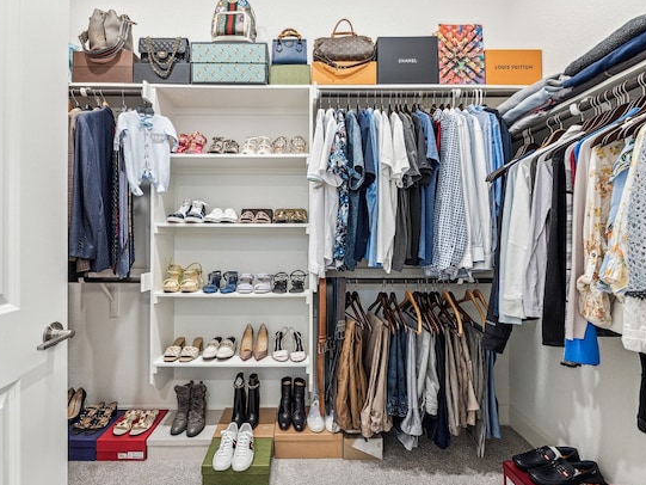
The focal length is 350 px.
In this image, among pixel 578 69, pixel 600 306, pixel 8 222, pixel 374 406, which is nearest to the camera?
pixel 8 222

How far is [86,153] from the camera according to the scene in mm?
1633

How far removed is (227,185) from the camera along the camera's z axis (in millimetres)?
2203

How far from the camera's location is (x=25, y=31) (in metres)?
0.74

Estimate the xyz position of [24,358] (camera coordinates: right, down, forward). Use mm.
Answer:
(-652, 254, 739)

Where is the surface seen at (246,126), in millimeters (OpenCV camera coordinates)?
(-494, -746, 2237)

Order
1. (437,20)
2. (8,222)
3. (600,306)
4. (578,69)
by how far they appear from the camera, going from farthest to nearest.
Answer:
(437,20)
(578,69)
(600,306)
(8,222)

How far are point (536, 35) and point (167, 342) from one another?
278 cm

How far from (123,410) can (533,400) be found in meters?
2.41

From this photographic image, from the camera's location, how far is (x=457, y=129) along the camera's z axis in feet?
5.64

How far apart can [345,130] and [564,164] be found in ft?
3.08

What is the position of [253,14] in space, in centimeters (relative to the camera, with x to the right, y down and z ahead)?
(-41, -133, 204)

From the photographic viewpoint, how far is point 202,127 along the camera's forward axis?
2.21 meters

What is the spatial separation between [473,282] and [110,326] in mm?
2206

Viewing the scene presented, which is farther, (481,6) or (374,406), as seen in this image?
(481,6)

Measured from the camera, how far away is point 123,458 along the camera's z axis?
5.76ft

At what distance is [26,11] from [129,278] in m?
1.60

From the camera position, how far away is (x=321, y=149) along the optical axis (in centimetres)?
174

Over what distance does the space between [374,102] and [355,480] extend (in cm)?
200

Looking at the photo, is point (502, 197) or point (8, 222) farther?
point (502, 197)

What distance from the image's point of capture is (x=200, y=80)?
74.4 inches

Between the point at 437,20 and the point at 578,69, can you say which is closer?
the point at 578,69

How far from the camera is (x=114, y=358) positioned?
2142 millimetres
